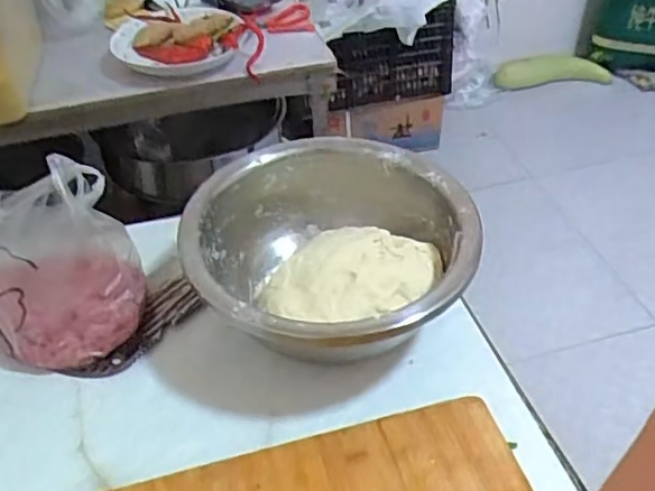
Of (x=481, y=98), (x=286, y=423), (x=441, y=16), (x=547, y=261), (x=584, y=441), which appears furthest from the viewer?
(x=481, y=98)

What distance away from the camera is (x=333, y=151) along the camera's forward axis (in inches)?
29.02

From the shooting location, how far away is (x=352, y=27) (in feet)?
6.088

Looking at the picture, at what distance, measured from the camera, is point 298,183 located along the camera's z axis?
0.747 meters

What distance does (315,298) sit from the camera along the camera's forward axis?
2.042ft

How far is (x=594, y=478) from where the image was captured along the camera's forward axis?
135.9 centimetres

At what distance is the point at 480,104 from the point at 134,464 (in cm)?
207.8

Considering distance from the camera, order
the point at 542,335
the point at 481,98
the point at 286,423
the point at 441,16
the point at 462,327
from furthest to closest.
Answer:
the point at 481,98, the point at 441,16, the point at 542,335, the point at 462,327, the point at 286,423

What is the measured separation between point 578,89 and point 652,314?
1.109 meters

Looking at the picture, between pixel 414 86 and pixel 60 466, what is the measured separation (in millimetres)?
1807

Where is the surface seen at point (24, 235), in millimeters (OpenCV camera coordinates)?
(-269, -8, 596)

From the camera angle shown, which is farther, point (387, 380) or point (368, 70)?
point (368, 70)

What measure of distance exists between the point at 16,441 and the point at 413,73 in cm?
175.8

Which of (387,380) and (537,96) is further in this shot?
(537,96)

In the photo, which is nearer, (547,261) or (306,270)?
(306,270)

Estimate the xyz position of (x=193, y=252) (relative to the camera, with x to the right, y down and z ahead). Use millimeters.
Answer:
(-121, 7, 609)

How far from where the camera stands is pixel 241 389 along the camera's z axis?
0.629 meters

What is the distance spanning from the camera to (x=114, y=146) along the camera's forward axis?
1133mm

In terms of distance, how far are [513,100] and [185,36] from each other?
1.690 m

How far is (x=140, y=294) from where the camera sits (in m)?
0.671

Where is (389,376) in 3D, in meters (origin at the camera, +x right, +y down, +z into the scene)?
(0.059, 0.123, 0.632)

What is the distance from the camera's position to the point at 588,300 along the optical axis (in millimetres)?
1659

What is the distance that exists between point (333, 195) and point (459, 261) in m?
0.208
